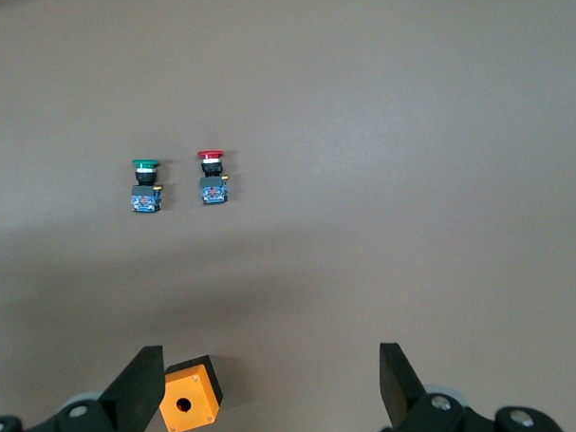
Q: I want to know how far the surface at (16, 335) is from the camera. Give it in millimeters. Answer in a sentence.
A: The range from the camera to the surface at (16, 335) is 603 millimeters.
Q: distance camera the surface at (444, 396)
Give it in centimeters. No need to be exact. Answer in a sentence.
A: From the lens, the surface at (444, 396) is about 10 centimeters away.
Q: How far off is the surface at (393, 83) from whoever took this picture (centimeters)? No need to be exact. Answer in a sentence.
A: From the lens, the surface at (393, 83) is about 55 centimeters away.
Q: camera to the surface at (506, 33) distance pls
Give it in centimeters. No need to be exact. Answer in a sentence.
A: The surface at (506, 33) appears at a camera distance of 53 centimeters.
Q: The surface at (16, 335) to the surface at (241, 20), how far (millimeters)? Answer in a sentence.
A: The surface at (16, 335) and the surface at (241, 20) sit about 616 millimeters from each other.
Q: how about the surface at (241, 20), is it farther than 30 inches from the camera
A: nope
